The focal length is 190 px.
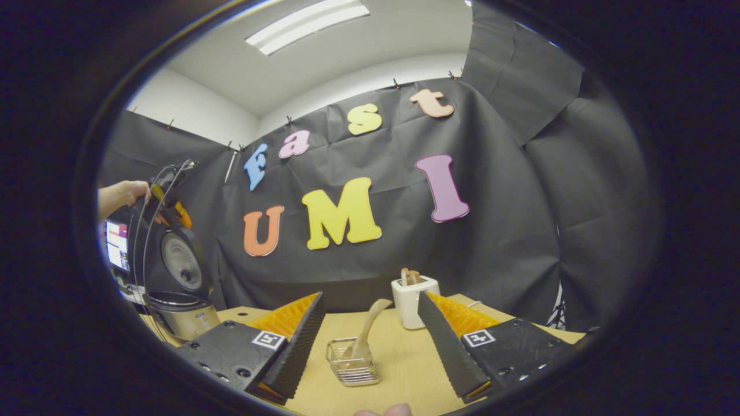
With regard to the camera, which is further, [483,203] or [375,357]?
[483,203]

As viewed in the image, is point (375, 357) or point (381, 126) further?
point (381, 126)

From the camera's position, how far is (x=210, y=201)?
40.25 inches

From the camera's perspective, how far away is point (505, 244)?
0.59 m

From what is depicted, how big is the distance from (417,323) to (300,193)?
845mm

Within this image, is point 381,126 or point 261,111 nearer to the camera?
point 381,126

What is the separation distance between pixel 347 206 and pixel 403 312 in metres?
0.54

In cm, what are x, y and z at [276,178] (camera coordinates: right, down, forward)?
(-55.1, -31.0, 101.8)

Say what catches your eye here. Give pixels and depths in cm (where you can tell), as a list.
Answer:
- rice cooker (184, 316)
- wire chopstick holder (352, 364)
- white toaster (413, 300): 45.9 cm

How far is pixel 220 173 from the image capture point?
1.14 metres

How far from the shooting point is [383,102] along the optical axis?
90.9 cm

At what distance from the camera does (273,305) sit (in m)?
0.83

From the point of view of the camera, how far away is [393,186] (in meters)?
0.77

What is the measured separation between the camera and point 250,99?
5.652 feet

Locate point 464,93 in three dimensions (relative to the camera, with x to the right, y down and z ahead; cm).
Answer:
(52.0, -80.4, 69.0)

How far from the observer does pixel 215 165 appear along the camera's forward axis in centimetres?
109.8

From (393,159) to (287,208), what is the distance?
0.60 m

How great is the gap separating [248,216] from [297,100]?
2.06m
